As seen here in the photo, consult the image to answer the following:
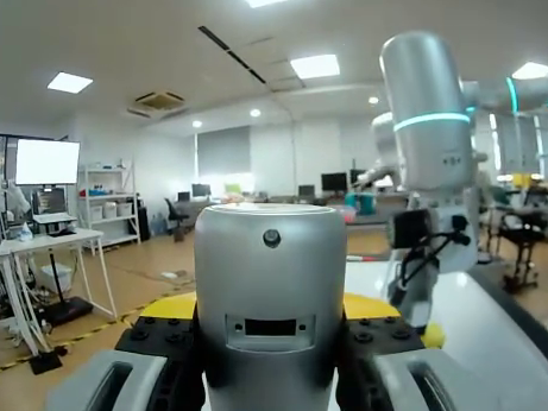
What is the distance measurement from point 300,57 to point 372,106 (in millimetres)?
2326

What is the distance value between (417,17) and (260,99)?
2.926m

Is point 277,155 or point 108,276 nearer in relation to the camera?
point 108,276

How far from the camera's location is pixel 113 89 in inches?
117.19

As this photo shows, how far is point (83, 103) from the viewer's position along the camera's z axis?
3.161m

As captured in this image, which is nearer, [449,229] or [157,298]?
[449,229]

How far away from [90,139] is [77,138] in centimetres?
29.4

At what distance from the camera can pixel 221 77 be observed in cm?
326.7

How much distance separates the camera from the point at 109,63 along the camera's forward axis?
2245mm

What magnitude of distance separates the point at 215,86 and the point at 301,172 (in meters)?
2.533

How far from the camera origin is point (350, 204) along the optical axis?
1.996 m

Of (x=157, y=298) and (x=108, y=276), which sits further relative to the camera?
(x=108, y=276)

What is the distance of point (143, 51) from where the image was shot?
2.201 meters

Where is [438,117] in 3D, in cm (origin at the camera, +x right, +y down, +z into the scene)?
(16.9, -8.8, 20.7)

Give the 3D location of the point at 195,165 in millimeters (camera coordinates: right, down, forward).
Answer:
(-1951, -971, 5999)

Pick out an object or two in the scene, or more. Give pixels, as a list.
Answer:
- inspection probe (269,263)

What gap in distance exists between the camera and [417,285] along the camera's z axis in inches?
9.18

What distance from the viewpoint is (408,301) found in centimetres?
23.7
